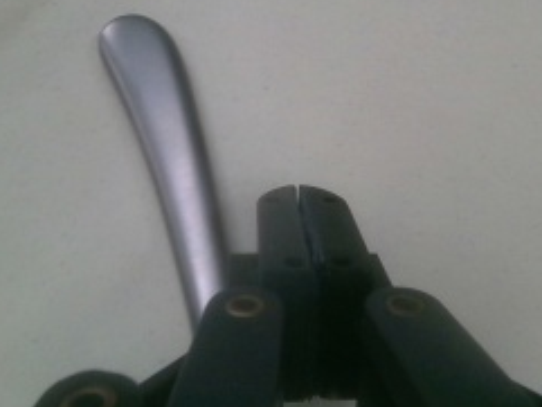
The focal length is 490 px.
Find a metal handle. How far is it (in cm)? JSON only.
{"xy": [167, 140], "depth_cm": 11.8}
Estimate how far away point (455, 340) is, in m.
0.064
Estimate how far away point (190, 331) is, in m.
0.105
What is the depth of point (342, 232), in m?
0.085
